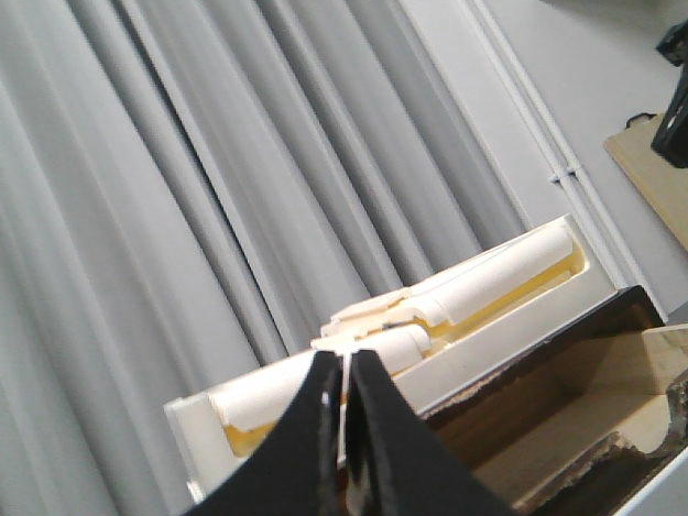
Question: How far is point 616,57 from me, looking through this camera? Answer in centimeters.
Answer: 120.9 centimeters

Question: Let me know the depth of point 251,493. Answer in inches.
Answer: 2.6 inches

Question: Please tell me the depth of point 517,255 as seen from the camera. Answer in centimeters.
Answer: 41.1 centimeters

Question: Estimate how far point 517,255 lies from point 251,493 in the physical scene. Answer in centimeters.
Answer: 37.5 centimeters

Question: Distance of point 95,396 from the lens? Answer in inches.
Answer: 30.3 inches

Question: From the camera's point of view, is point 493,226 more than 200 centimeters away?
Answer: no

